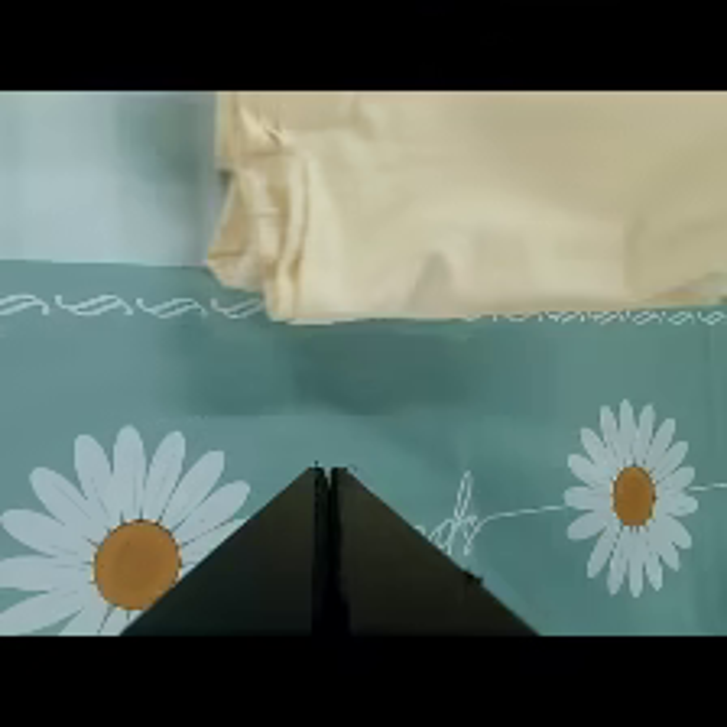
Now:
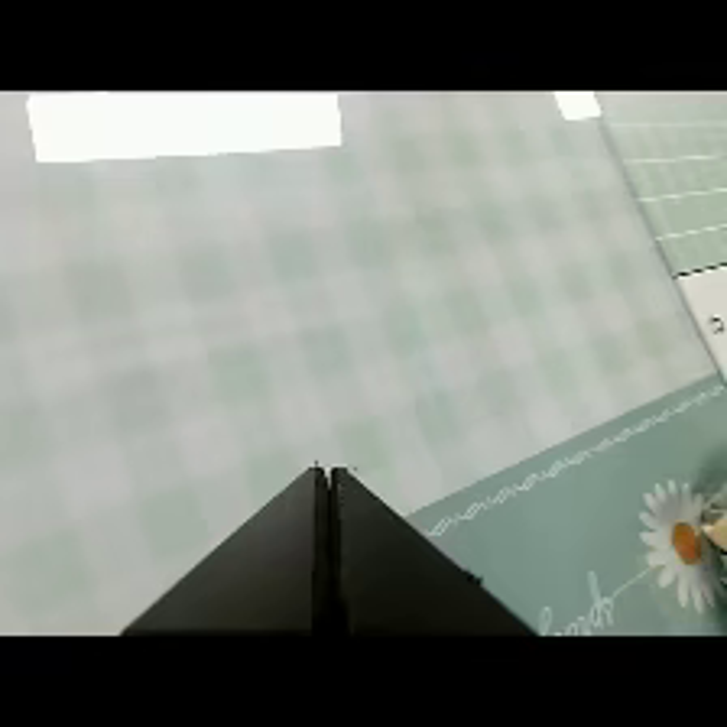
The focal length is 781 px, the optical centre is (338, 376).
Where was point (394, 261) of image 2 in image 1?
out of view
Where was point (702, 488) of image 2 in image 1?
out of view
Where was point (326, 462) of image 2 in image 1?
[589, 194]
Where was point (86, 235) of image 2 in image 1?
out of view
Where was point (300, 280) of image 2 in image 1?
out of view
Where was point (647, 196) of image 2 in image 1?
out of view
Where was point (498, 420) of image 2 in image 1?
out of view
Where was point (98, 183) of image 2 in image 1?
out of view
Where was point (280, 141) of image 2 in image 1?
out of view
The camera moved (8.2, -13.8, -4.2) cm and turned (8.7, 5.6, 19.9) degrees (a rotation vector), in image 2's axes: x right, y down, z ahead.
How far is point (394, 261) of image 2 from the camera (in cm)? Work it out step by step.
Match in image 1: out of view, so can't triangulate
Depth ≈ 64.7 cm
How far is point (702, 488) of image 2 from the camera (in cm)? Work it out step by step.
Match in image 1: out of view, so can't triangulate
Depth ≈ 74.6 cm
